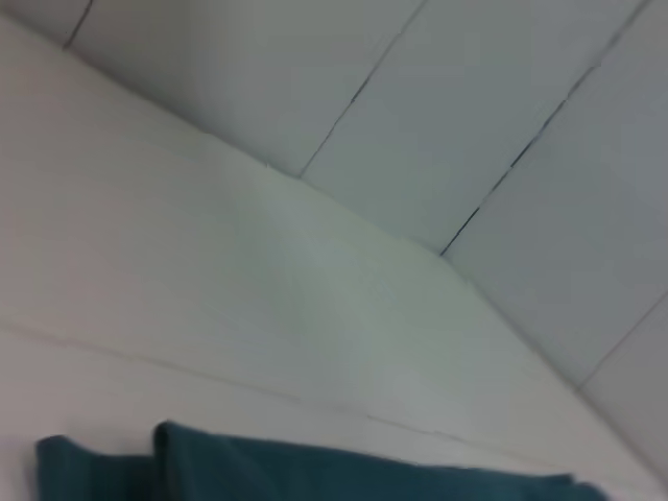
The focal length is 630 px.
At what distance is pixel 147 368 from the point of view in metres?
0.385

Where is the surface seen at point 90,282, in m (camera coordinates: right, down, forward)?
(-0.158, 0.018, 0.426)

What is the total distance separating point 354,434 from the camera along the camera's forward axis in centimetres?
47.1

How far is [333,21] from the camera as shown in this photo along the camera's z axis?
93.8cm

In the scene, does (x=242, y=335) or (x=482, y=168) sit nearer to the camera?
(x=242, y=335)

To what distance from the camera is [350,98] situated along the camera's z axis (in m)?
1.019

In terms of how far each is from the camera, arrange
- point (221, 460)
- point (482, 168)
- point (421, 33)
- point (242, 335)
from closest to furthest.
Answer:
point (221, 460) < point (242, 335) < point (421, 33) < point (482, 168)

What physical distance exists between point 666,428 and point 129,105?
856mm

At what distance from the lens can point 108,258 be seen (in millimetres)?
466

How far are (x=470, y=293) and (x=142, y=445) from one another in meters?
0.899

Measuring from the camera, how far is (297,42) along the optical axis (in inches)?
36.81

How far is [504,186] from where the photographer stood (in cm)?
123.1

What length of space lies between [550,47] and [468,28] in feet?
0.584

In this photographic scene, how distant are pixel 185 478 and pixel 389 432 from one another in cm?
22.5

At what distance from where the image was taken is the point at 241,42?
2.970 ft

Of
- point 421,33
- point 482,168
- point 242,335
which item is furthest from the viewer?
point 482,168

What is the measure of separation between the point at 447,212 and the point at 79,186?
82.3cm

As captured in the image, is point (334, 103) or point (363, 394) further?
point (334, 103)

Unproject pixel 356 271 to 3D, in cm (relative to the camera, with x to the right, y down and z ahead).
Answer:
(3.8, 2.2, 82.8)

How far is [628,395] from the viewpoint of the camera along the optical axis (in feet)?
3.146

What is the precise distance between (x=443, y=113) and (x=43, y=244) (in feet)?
2.667

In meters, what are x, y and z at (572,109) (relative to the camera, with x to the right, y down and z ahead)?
(0.445, -0.266, 1.166)

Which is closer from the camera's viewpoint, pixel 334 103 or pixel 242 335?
pixel 242 335
